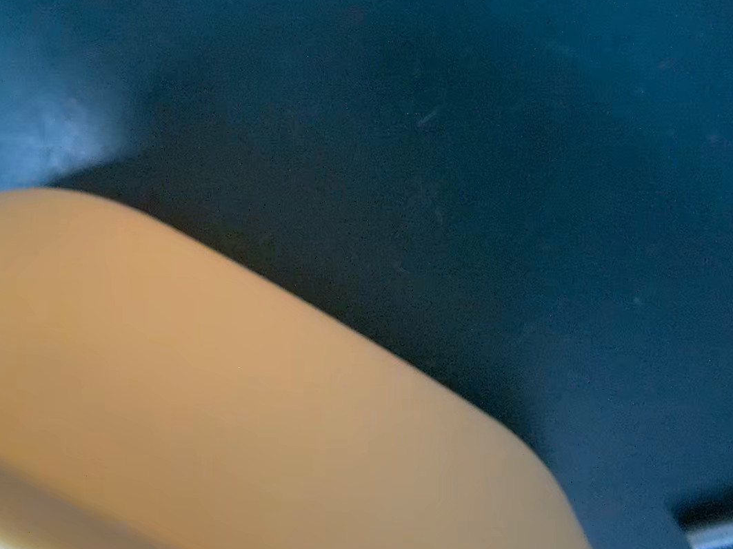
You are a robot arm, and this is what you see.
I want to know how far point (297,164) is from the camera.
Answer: Depth: 84 mm.
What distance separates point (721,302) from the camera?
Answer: Depth: 86 mm.
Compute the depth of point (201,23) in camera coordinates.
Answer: I'd estimate 77 mm.
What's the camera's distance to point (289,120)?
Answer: Close to 81 mm.
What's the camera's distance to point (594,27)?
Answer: Maybe 74 mm.
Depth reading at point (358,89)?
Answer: 79 mm, roughly.
